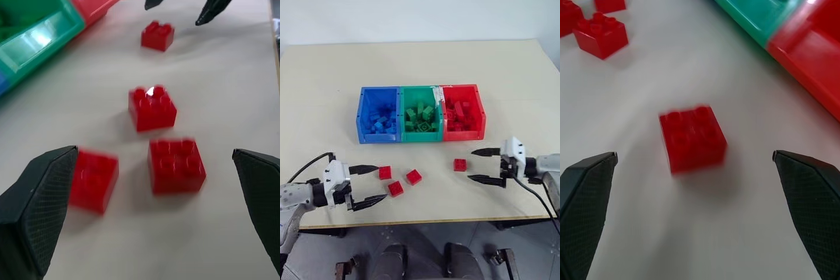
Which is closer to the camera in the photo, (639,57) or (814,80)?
(814,80)

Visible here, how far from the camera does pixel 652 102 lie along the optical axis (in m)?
0.16

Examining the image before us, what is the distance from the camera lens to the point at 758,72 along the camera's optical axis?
0.18 metres

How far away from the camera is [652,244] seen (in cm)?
10.5

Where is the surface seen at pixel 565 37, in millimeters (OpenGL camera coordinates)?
(-124, 95, -204)

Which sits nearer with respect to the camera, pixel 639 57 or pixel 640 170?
pixel 640 170

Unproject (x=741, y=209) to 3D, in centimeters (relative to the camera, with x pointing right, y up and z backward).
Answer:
(2.1, -3.5, -11.8)

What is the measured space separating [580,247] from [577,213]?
10 millimetres

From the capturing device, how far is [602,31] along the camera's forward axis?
17.9 cm

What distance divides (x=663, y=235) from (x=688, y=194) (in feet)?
0.08

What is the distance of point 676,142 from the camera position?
12.0 centimetres

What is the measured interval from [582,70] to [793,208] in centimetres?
17.8

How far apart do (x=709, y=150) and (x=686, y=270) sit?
5.7cm

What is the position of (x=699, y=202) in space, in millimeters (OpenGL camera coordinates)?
(-1, -32, -120)

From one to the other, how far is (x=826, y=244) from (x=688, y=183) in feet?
0.23

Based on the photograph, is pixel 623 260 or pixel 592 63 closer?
pixel 623 260

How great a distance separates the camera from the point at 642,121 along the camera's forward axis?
150 millimetres

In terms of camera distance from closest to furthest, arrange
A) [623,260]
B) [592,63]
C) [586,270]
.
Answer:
[586,270], [623,260], [592,63]

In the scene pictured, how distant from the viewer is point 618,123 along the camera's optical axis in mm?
148

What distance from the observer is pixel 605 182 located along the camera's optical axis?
85 mm

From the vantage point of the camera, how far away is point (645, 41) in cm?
20.5

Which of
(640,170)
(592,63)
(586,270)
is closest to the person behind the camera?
(586,270)

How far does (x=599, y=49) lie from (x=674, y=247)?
6.24 inches
